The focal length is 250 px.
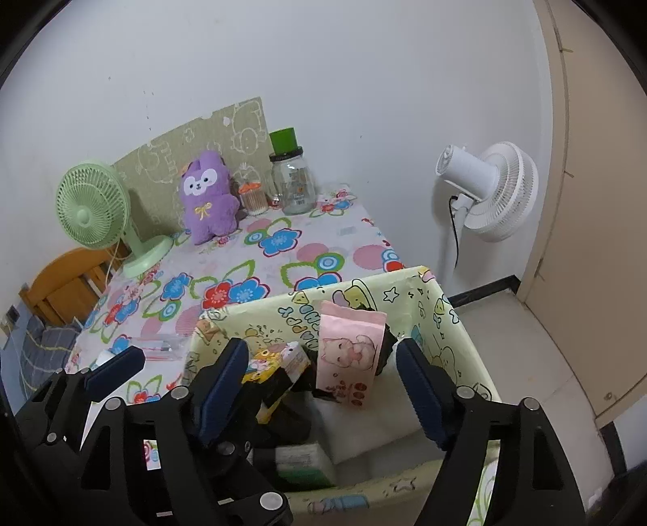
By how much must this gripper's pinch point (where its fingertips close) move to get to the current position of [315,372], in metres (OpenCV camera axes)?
(-0.006, 0.041, 0.063)

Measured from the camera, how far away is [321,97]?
19.81 inches

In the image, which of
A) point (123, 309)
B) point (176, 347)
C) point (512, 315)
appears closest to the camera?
point (176, 347)

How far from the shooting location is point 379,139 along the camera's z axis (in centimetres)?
59.1

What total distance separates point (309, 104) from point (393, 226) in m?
0.451

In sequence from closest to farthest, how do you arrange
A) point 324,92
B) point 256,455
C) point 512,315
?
1. point 256,455
2. point 324,92
3. point 512,315

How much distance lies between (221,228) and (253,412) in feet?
1.629

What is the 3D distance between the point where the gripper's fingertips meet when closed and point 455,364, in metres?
0.090

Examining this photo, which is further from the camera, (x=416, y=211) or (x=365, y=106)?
(x=416, y=211)

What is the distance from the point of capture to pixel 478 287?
1058 mm

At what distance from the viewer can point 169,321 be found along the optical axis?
0.350 m

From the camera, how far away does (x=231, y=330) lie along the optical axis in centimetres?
20.4

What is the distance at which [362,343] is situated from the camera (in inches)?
5.87

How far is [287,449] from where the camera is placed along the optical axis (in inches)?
5.38

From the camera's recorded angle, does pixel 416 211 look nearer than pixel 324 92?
No

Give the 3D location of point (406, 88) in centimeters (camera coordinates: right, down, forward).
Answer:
(22.8, -50.8, 49.8)

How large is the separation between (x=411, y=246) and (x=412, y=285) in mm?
684

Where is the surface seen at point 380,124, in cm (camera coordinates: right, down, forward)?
(15.7, -40.9, 56.3)

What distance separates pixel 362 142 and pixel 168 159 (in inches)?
20.87

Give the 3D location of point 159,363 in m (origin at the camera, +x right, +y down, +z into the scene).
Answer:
(-0.233, 0.123, 0.288)

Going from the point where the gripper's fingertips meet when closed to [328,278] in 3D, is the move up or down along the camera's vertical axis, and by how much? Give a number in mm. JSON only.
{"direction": "up", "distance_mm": 35}

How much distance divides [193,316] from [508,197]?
2.242 ft

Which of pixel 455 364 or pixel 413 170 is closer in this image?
pixel 455 364

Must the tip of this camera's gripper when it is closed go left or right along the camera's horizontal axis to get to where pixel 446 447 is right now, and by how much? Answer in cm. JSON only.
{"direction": "right", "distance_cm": 3.7}

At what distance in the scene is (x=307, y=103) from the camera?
51.0 centimetres

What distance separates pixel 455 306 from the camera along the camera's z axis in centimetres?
113.4

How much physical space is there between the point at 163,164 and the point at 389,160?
0.627m
